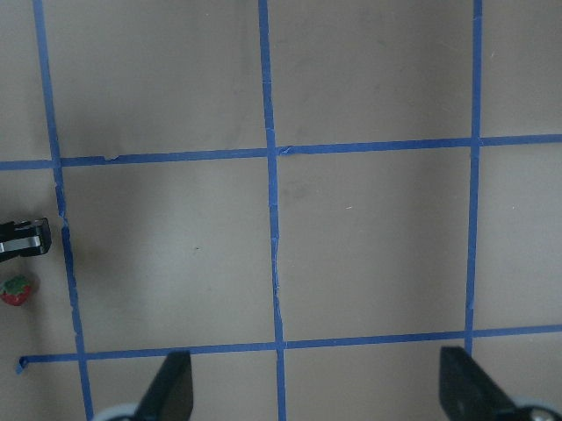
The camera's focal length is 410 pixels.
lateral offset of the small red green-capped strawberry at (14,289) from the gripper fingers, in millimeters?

322 mm to the left

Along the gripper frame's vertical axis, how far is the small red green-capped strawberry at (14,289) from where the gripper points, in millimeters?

63 mm down

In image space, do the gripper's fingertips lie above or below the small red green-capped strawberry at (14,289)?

below

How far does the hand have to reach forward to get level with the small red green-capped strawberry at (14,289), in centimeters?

29.6 cm

